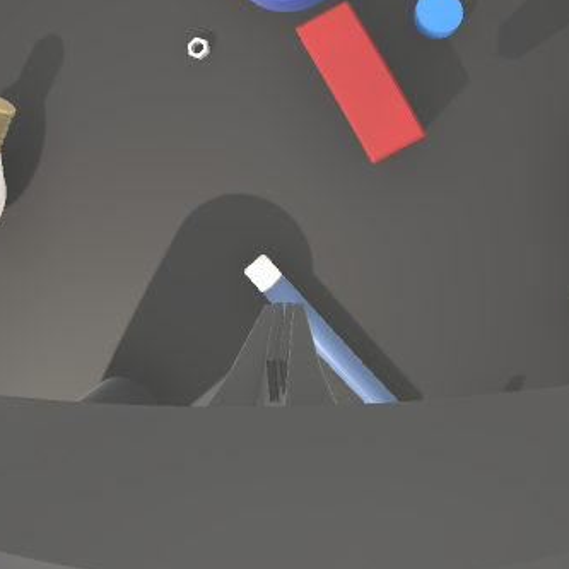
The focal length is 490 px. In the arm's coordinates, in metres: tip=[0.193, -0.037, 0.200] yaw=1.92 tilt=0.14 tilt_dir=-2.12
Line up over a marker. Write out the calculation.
Marker: pixel (322, 334)
Where the gripper would land: (317, 248)
Error right in the image ≈ 0.002 m
Error up in the image ≈ -0.041 m
Image right, in the arm's axes = (cos(yaw), sin(yaw)) = (cos(1.92), sin(1.92)) = (-0.342, 0.940)
Image up, in the arm's axes = (-sin(yaw), cos(yaw)) = (-0.940, -0.342)
Move = error right × image right + error up × image up = 0.002 × (-0.342, 0.940) + (-0.041) × (-0.940, -0.342) = (0.038, 0.016) m
Goal = tip + move = (0.193, -0.037) + (0.038, 0.016) = (0.231, -0.021) m
Distance to move = √(0.038² + 0.016²) = 0.041 m
Lined up before the move (within 0.02 m)? 0.041 ≥ 0.02, so no
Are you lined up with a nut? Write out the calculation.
Nut: pixel (192, 48)
Where the gripper would land: (317, 248)
Error right in the image ≈ -0.061 m
Error up in the image ≈ 0.105 m
Image right, in the arm's axes = (cos(yaw), sin(yaw)) = (cos(1.92), sin(1.92)) = (-0.342, 0.940)
Image up, in the arm's axes = (-sin(yaw), cos(yaw)) = (-0.940, -0.342)
Move = error right × image right + error up × image up = -0.061 × (-0.342, 0.940) + 0.105 × (-0.940, -0.342) = (-0.078, -0.093) m
Goal = tip + move = (0.193, -0.037) + (-0.078, -0.093) = (0.115, -0.130) m
Distance to move = √((-0.078)² + (-0.093)²) = 0.121 m
Lined up (within 0.02 m)? 0.121 ≥ 0.02, so no
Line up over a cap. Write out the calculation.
Cap: pixel (438, 14)
Where the gripper would land: (317, 248)
Error right in the image ≈ 0.062 m
Error up in the image ≈ 0.115 m
Image right, in the arm's axes = (cos(yaw), sin(yaw)) = (cos(1.92), sin(1.92)) = (-0.342, 0.940)
Image up, in the arm's axes = (-sin(yaw), cos(yaw)) = (-0.940, -0.342)
Move = error right × image right + error up × image up = 0.062 × (-0.342, 0.940) + 0.115 × (-0.940, -0.342) = (-0.129, 0.019) m
Goal = tip + move = (0.193, -0.037) + (-0.129, 0.019) = (0.064, -0.018) m
Distance to move = √((-0.129)² + 0.019²) = 0.130 m
Lined up before the move (within 0.02 m)? 0.130 ≥ 0.02, so no
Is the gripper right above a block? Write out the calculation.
Block: pixel (361, 81)
Where the gripper would land: (317, 248)
Error right in the image ≈ 0.024 m
Error up in the image ≈ 0.078 m
Image right, in the arm's axes = (cos(yaw), sin(yaw)) = (cos(1.92), sin(1.92)) = (-0.342, 0.940)
Image up, in the arm's axes = (-sin(yaw), cos(yaw)) = (-0.940, -0.342)
Move = error right × image right + error up × image up = 0.024 × (-0.342, 0.940) + 0.078 × (-0.940, -0.342) = (-0.082, -0.004) m
Goal = tip + move = (0.193, -0.037) + (-0.082, -0.004) = (0.111, -0.041) m
Distance to move = √((-0.082)² + (-0.004)²) = 0.082 m
Lined up (within 0.02 m)? 0.082 ≥ 0.02, so no
